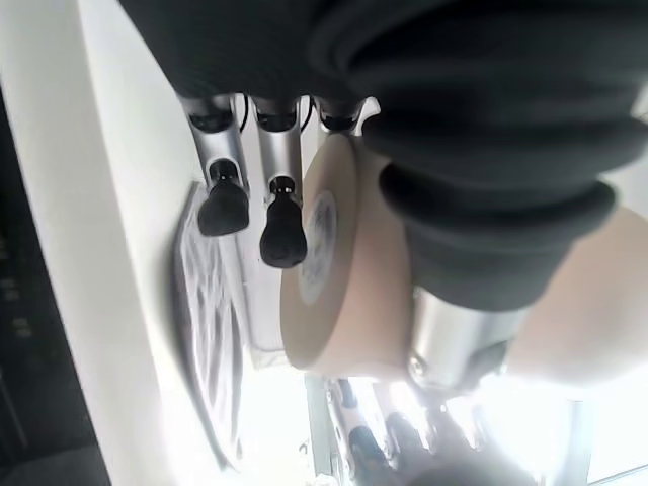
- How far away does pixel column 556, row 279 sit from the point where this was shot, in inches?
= 4.0
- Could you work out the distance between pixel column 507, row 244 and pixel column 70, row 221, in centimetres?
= 18.7
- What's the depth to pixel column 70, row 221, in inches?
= 6.1
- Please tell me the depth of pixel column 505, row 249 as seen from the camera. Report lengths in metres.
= 0.063
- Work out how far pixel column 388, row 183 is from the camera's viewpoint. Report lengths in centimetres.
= 7.2
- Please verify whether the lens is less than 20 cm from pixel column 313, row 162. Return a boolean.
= True
